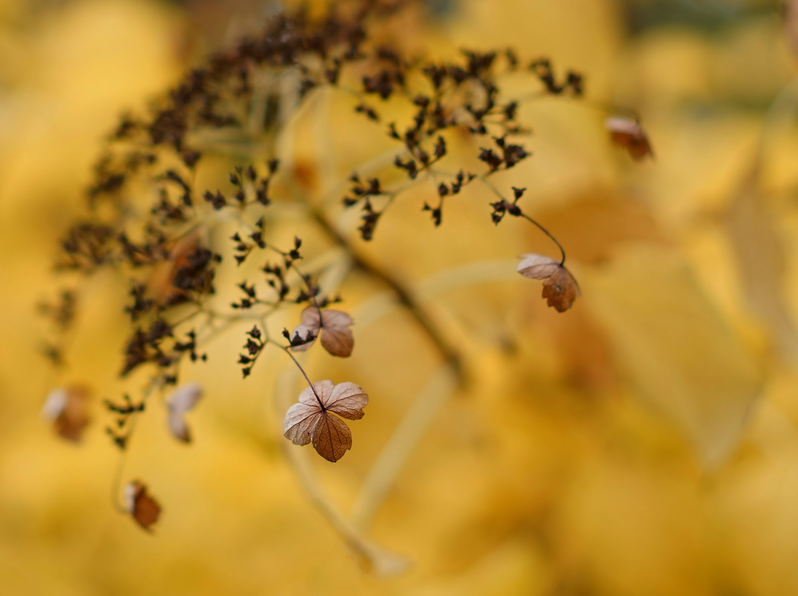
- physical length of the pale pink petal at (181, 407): 1.5 cm
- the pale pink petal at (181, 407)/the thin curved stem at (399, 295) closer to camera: the pale pink petal
